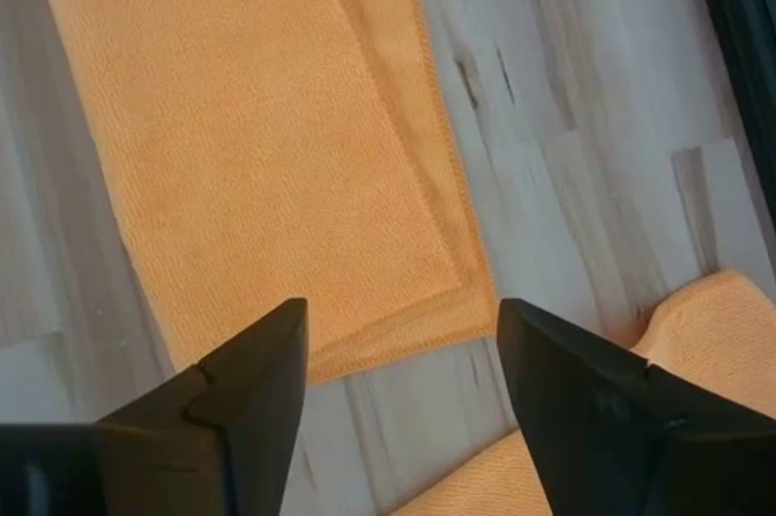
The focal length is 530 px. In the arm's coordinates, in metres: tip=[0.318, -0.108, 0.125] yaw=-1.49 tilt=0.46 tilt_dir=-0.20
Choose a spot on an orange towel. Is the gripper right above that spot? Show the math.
Orange towel: pixel (245, 39)
Going straight down, the gripper lands at: (336, 291)
Offset right in the picture ≈ -0.044 m
Offset up in the picture ≈ 0.117 m
Picture right, in the arm's axes = (cos(yaw), sin(yaw)) = (cos(-1.49), sin(-1.49)) = (0.081, -0.997)
Picture up, in the arm's axes = (-sin(yaw), cos(yaw)) = (0.997, 0.081)
Move = offset right × picture right + offset up × picture up = -0.044 × (0.081, -0.997) + 0.117 × (0.997, 0.081) = (0.113, 0.053) m
Target = tip + move = (0.318, -0.108) + (0.113, 0.053) = (0.431, -0.055) m
Distance to move = √(0.113² + 0.053²) = 0.125 m
Lined up (within 0.02 m)? 0.125 ≥ 0.02, so no
